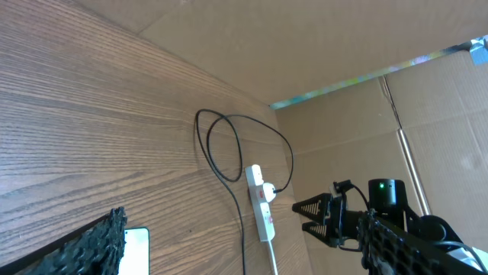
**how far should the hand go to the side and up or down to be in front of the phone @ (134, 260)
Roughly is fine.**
Left: 146 mm; down: 218 mm

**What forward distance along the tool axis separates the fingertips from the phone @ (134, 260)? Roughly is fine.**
150 mm

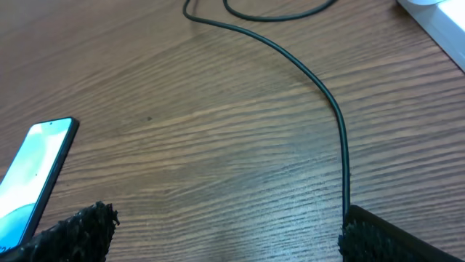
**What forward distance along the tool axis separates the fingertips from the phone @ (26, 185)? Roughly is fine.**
127 mm

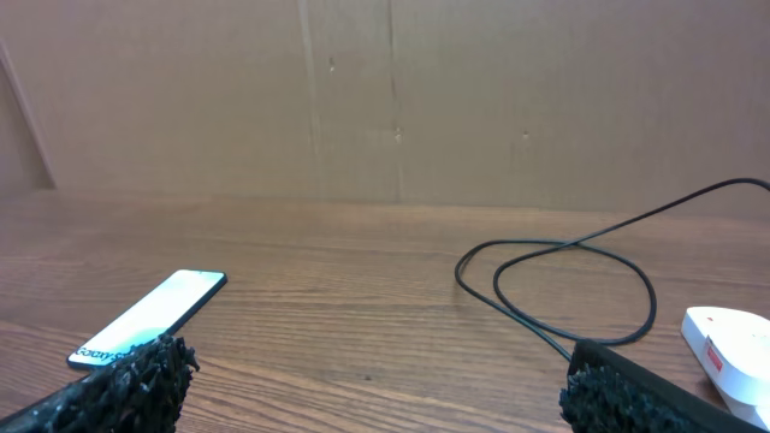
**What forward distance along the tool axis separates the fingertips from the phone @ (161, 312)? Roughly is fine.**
264 mm

